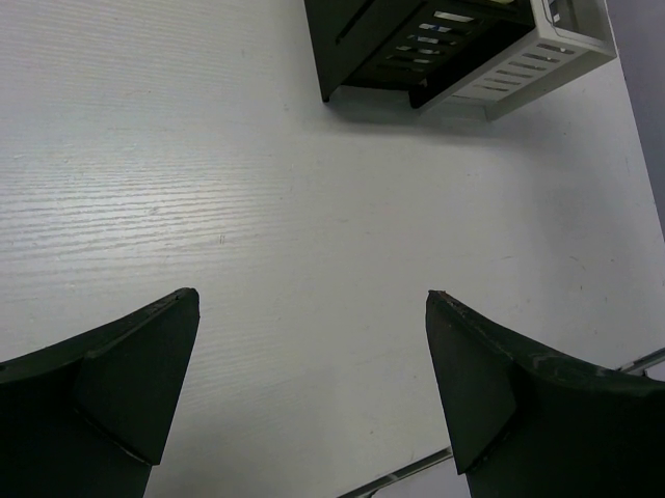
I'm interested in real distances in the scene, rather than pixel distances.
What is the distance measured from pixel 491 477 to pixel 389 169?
308 mm

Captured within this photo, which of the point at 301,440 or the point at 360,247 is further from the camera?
the point at 360,247

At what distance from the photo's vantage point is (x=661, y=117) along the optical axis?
0.613m

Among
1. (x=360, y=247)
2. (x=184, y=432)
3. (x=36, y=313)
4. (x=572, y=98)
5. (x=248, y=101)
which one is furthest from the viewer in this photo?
(x=572, y=98)

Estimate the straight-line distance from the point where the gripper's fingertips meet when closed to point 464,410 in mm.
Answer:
65

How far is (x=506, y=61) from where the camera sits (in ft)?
1.035

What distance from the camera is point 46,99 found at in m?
0.252

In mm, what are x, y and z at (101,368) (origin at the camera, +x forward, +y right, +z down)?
(87, -48, 25)

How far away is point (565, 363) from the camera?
0.080 m

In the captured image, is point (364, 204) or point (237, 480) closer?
point (237, 480)

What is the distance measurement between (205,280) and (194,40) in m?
0.180

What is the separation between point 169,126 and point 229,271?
0.110 m

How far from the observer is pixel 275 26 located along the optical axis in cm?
33.7

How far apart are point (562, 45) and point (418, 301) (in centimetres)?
23.0

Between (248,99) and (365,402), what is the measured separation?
256 mm

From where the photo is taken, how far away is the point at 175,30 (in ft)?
0.973

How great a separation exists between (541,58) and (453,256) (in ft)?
0.599

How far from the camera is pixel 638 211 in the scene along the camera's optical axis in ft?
1.868

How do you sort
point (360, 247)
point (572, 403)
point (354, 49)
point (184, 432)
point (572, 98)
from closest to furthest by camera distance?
point (572, 403) → point (184, 432) → point (354, 49) → point (360, 247) → point (572, 98)

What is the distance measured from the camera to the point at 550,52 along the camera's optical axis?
31.7 centimetres

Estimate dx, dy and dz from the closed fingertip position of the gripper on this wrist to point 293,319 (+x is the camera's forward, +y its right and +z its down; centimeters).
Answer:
(15.7, -1.8, 3.3)

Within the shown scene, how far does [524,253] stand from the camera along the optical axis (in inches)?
17.36

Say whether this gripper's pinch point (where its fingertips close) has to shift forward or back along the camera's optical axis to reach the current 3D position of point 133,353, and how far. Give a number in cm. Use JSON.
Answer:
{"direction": "back", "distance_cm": 4.9}

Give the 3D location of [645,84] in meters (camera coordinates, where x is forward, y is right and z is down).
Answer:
(0.624, 0.496, -0.261)

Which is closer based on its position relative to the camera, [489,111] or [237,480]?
[237,480]

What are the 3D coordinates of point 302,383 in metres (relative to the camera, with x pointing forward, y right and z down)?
(0.303, -0.016, 0.097)

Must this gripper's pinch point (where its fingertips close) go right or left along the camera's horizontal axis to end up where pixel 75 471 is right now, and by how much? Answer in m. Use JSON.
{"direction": "left", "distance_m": 0.044}
